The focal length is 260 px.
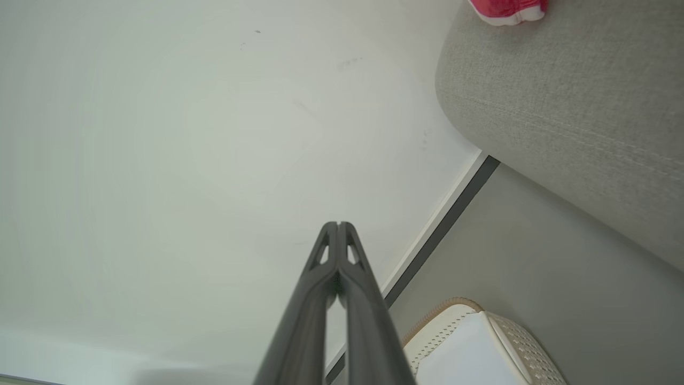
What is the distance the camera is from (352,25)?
1.497ft

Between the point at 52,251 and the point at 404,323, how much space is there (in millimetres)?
950

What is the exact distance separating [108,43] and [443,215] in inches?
30.70

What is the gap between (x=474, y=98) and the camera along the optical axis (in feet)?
0.957

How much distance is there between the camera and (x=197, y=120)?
0.506 meters

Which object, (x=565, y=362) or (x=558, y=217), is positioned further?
(x=558, y=217)

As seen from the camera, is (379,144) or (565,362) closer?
(565,362)

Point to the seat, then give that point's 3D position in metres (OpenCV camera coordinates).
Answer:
(576, 97), at (0.167, -0.081, 0.173)

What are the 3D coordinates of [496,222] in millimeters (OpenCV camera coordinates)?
(362, 23, 594)

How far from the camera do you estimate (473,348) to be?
0.466 m

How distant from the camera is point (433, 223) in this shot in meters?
0.697

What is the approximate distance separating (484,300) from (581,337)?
0.191 metres

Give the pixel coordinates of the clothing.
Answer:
[508,9]

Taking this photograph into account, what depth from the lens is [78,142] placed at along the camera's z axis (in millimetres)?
493

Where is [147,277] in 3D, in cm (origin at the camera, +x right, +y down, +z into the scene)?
(-51.9, 17.7, 68.6)

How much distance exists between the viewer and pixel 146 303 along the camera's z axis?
2.406 ft

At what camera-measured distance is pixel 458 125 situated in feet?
1.260

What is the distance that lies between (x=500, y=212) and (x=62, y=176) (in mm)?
963

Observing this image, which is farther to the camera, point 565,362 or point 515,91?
point 565,362
